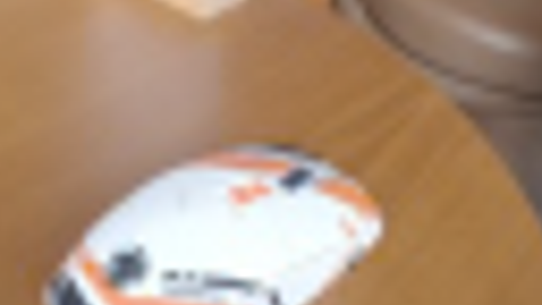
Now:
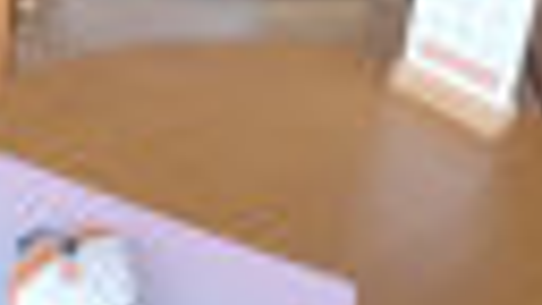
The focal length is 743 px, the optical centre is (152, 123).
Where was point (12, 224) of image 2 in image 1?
out of view
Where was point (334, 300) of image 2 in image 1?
out of view
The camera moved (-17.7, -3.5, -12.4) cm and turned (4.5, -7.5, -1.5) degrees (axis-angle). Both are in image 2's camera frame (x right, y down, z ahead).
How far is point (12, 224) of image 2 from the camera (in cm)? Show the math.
In image 1: out of view, so can't triangulate
Estimated depth ≈ 44.1 cm
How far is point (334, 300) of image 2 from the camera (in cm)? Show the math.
In image 1: out of view, so can't triangulate
Estimated depth ≈ 39.2 cm
